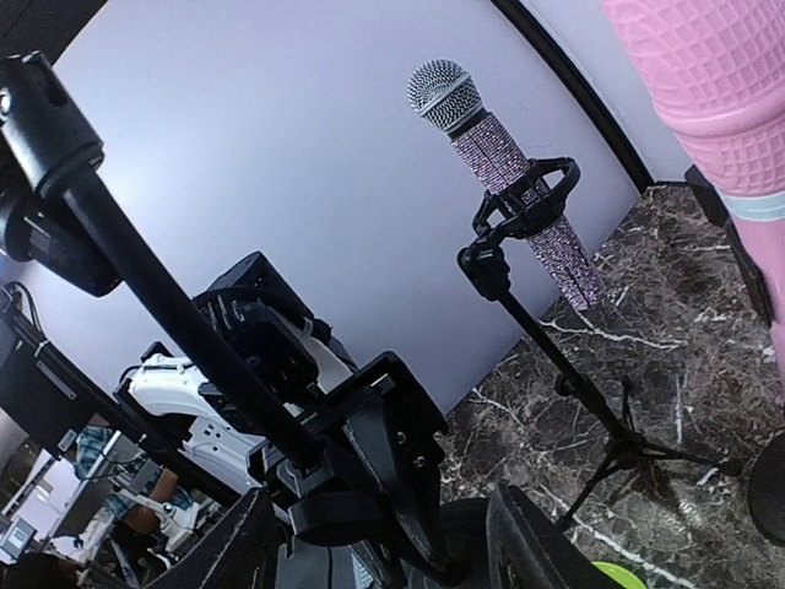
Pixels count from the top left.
Within 5.1cm, is the end effector aimed at the stand seen at (481,260)?
no
Please say if the glittered microphone seen at (443,92) is on the left or right of the tool. Tell me briefly.
Right, as far as I can tell.
Still short of the stand seen at (481,260) after the jaws advance 40cm straight ahead?
no
Compute the distance along the gripper's forward axis from the finger tips to the glittered microphone seen at (443,92). Give it in centimetres. Tell me briefly.
24.0cm.
